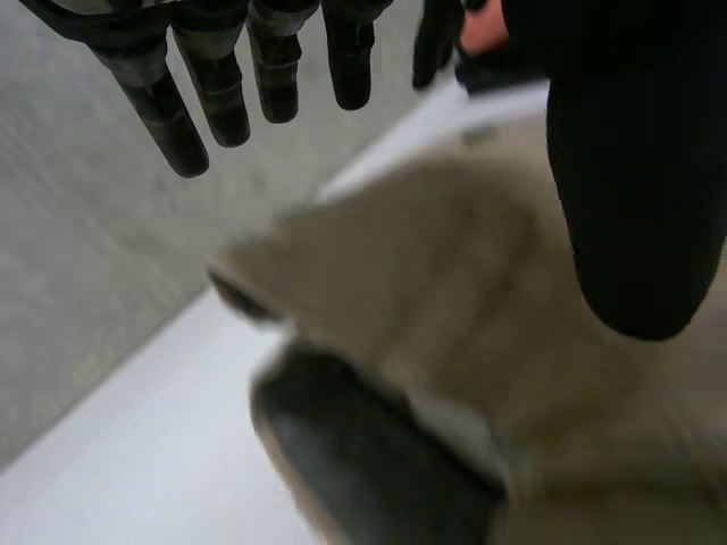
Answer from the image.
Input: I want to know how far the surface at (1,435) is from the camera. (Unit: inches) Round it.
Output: I'd estimate 20 inches.
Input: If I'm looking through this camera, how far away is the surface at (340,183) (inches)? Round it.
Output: 29 inches, roughly.
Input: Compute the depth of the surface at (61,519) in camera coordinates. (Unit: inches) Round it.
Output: That's 14 inches.
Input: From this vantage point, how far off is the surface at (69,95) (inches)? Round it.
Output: Depth: 21 inches.
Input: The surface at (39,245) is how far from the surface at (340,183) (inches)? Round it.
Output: Straight line: 17 inches.
